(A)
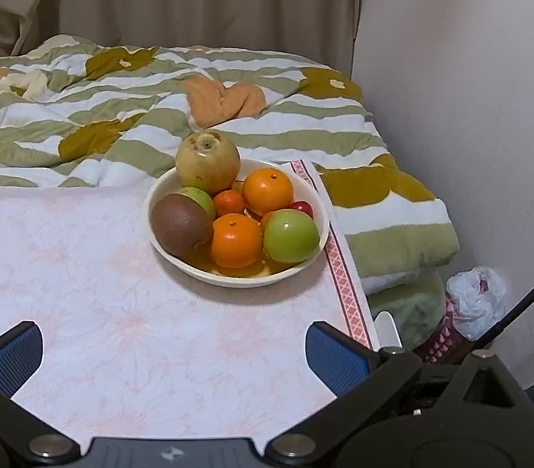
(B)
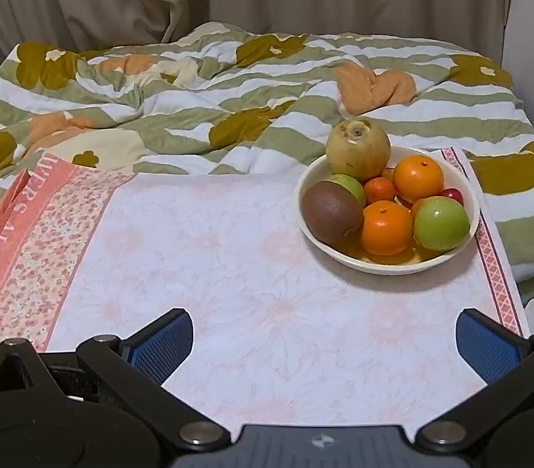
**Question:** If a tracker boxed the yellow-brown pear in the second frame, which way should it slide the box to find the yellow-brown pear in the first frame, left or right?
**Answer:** Left

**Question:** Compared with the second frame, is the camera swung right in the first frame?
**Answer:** Yes

